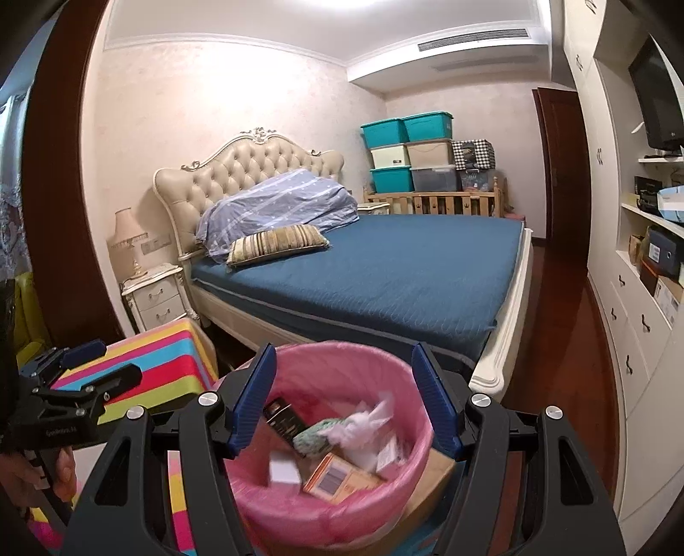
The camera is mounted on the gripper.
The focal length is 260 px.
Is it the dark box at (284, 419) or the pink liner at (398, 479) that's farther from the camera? The dark box
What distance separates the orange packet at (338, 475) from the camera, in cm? 22.9 centimeters
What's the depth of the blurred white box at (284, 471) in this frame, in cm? 25.8 centimeters
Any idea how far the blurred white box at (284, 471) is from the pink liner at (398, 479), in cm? 18.0 centimeters
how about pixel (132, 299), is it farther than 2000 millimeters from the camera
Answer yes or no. No
